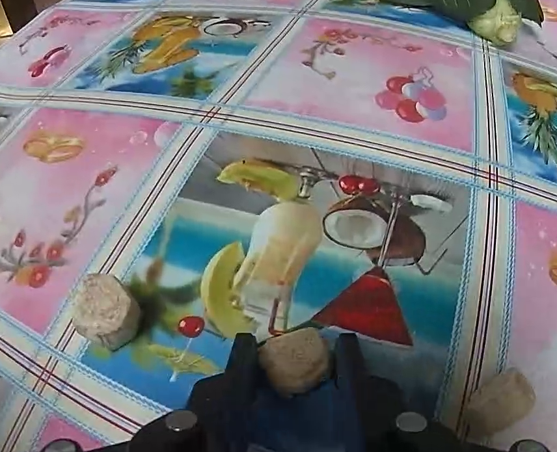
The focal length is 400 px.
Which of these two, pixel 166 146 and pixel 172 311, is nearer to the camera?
pixel 172 311

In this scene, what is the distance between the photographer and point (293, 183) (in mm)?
172

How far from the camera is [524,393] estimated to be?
3.74 inches

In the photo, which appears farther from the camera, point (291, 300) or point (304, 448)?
point (291, 300)

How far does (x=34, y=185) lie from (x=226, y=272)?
0.126 meters

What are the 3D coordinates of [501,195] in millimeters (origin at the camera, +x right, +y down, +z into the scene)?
(101, -15, 162)

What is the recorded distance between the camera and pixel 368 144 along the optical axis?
18.5cm

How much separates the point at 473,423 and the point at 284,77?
0.201 m

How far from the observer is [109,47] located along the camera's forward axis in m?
0.279

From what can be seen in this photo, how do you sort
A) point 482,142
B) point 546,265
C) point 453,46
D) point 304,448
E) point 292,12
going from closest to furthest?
point 304,448 → point 546,265 → point 482,142 → point 453,46 → point 292,12

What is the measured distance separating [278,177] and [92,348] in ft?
0.342

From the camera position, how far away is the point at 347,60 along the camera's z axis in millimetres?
235

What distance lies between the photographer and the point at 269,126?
0.197m

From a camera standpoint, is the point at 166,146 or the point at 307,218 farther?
the point at 166,146

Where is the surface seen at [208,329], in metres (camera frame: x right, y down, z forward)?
(-0.024, 0.036, 0.135)

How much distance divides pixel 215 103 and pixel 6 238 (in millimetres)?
133

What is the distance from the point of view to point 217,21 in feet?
0.942

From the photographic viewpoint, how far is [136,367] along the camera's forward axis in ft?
0.417

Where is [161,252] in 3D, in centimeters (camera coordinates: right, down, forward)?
(-4.7, 1.0, 15.6)

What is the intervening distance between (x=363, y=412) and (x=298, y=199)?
101 millimetres

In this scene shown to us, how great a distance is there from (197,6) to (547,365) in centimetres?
35.7

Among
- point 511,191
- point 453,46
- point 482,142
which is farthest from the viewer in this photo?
point 453,46

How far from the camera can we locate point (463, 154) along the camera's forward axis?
178 millimetres
